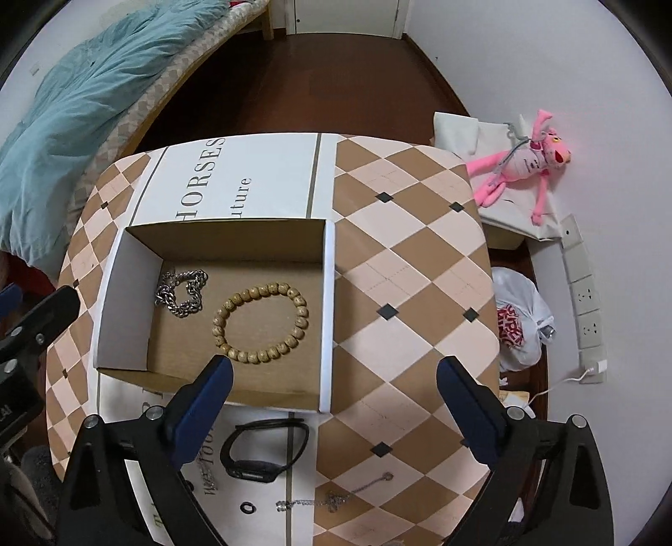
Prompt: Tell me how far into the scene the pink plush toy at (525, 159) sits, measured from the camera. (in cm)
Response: 49.0cm from the camera.

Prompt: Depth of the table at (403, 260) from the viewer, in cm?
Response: That's 23.3cm.

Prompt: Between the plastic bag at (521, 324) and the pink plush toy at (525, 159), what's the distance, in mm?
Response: Around 433mm.

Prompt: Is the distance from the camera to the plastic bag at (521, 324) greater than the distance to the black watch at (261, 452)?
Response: yes

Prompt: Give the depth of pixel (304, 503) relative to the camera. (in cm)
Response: Maybe 16.3cm.

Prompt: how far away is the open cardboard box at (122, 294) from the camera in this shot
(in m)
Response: Somewhere near 0.162m.

